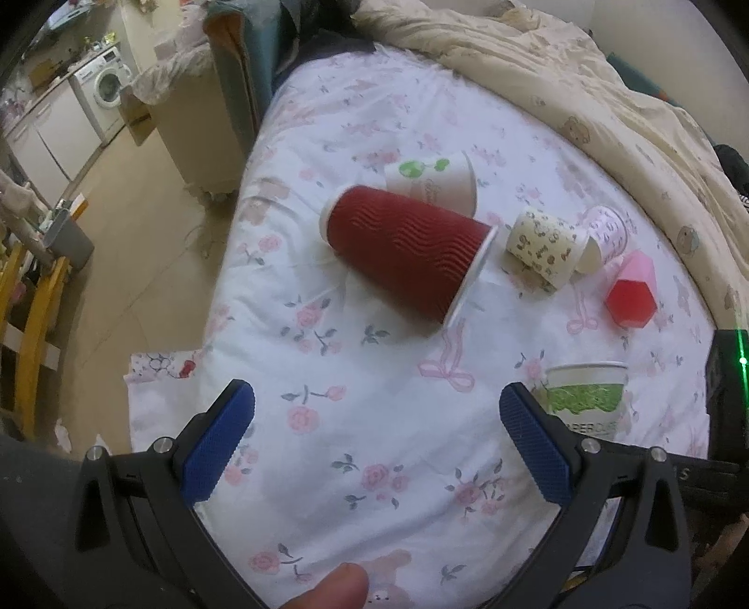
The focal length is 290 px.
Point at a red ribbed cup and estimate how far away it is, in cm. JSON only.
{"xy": [425, 252], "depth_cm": 18.2}
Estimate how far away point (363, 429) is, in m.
0.18
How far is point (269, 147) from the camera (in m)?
0.30
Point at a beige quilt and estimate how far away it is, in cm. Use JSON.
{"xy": [552, 85], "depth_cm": 37.0}
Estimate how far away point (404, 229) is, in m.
0.19
